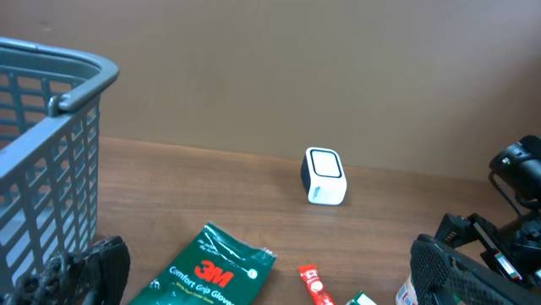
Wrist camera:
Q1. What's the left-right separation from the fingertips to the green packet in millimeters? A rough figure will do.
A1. Left by 81 mm.

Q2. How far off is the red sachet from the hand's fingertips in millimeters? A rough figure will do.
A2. 411 mm.

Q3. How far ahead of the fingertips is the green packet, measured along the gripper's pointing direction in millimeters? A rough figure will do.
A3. 215 mm.

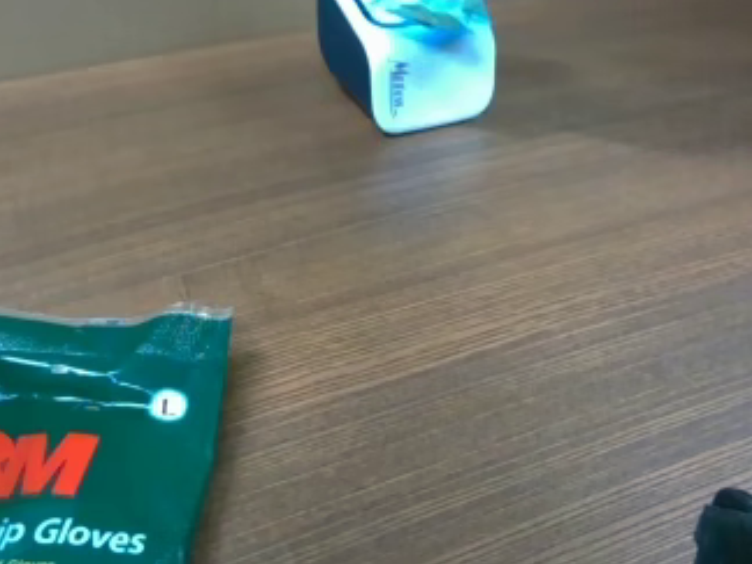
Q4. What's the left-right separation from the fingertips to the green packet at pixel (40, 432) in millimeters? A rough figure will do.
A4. Left by 101 mm.

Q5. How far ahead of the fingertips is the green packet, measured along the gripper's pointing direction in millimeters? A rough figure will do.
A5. 153 mm.

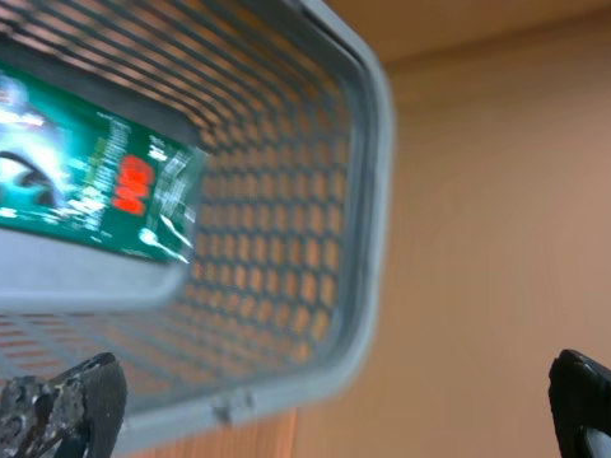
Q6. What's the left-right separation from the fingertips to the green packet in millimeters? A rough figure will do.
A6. Left by 264 mm.

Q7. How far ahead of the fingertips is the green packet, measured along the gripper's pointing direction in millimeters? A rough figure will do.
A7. 288 mm.

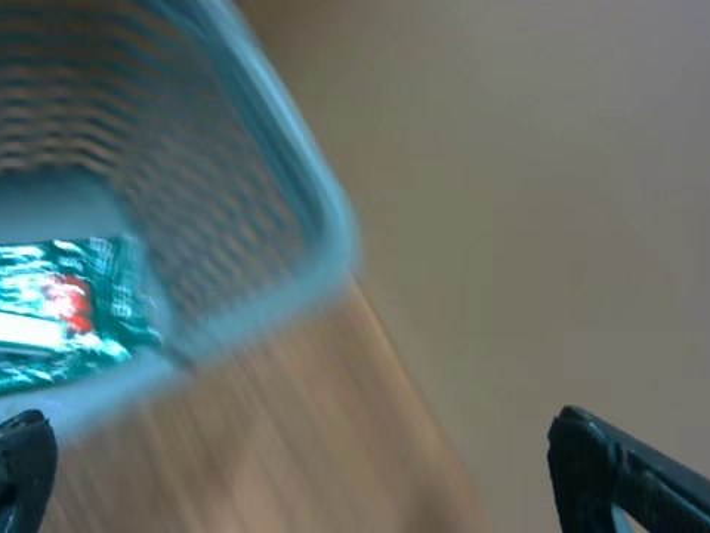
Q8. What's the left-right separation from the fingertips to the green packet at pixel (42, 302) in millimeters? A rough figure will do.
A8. Left by 239 mm.

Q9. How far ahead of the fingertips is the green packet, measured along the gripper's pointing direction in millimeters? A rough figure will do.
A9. 305 mm.

